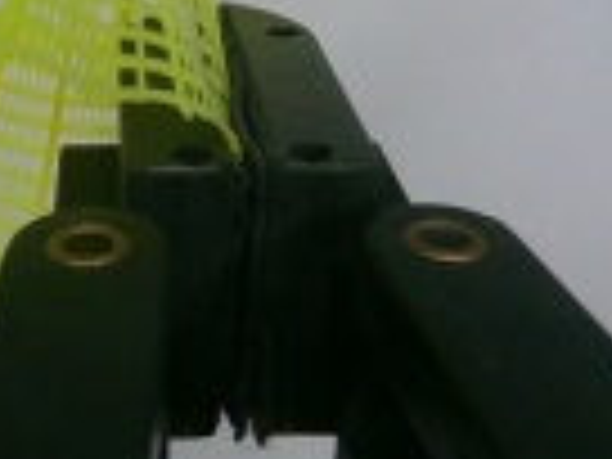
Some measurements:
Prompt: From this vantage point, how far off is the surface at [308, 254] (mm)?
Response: 88 millimetres

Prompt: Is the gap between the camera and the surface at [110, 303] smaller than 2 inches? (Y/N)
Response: N

